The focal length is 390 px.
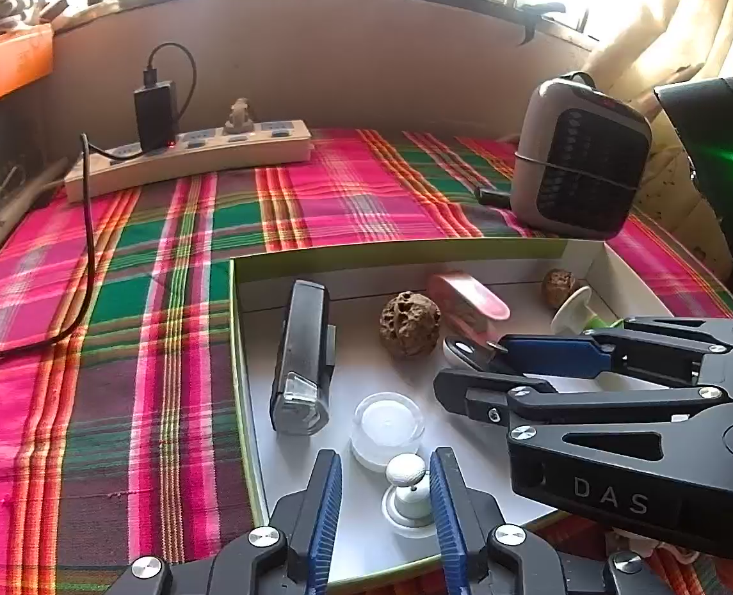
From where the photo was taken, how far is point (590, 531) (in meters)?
0.12

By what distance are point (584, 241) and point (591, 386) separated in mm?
104

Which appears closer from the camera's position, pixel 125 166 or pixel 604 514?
pixel 604 514

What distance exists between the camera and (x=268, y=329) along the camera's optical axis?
19.2cm

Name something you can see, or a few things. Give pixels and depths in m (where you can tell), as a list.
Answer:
- pink clip (466, 302): 0.188 m
- small white knob (411, 495): 0.113 m
- power strip (192, 158): 0.333 m
- clear jar (388, 427)
- grey heater (579, 162): 0.266 m
- shallow green-rimmed box (249, 411)

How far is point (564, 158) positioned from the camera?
26.6 cm

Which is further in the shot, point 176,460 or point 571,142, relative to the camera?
point 571,142

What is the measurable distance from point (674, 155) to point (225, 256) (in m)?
0.69

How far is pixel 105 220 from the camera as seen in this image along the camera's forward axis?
27.7 centimetres

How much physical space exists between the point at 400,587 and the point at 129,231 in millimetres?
291

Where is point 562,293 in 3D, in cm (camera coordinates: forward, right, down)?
(21.2, 11.4, -0.6)

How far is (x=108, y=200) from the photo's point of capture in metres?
0.31

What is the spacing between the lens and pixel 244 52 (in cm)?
42.8

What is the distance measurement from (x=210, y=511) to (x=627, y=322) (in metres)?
0.20

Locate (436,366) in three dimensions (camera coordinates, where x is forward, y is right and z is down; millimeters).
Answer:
(184, 34, 32)

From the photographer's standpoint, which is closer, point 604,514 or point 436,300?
point 604,514

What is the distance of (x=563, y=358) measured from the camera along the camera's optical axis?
0.16 m

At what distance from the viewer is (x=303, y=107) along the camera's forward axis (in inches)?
19.40
